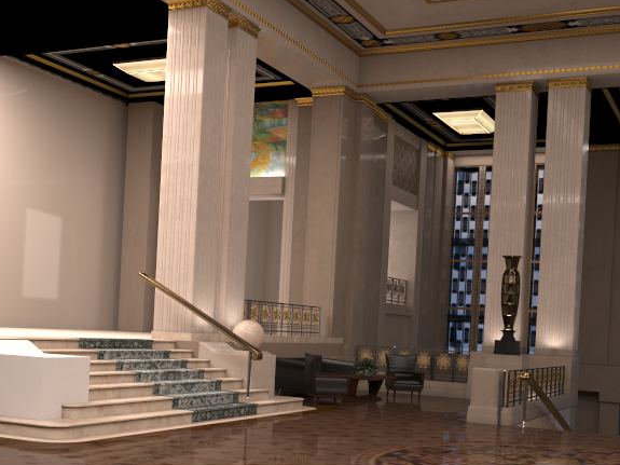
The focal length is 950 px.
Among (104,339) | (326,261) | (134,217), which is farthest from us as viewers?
(134,217)

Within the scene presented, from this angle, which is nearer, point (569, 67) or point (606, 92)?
point (569, 67)

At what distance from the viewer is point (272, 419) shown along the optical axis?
12733 millimetres

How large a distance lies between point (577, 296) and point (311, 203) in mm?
5712

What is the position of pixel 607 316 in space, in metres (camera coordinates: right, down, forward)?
(7.61, 2.18, 24.87)

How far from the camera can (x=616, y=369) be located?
24.3 m

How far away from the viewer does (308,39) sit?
1848cm

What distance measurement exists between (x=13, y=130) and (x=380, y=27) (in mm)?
7634

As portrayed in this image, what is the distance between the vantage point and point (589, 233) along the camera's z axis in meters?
25.3

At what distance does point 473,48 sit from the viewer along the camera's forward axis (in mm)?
19932

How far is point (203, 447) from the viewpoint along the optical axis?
9.42m

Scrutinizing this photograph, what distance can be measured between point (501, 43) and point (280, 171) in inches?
212

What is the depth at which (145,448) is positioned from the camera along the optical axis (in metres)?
9.08

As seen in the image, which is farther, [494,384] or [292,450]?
[494,384]

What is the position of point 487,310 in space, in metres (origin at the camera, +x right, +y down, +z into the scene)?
(3.57, 1.58, 19.36)

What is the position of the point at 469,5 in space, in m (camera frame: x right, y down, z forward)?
(2.90, -4.11, 18.21)

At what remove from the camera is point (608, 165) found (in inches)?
997

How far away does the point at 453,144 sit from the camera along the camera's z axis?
26769 millimetres

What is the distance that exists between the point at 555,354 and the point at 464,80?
5808 millimetres

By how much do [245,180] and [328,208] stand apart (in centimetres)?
419

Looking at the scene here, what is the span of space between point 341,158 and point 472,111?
4.06 metres

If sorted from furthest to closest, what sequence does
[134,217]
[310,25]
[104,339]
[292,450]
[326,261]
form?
[134,217], [326,261], [310,25], [104,339], [292,450]
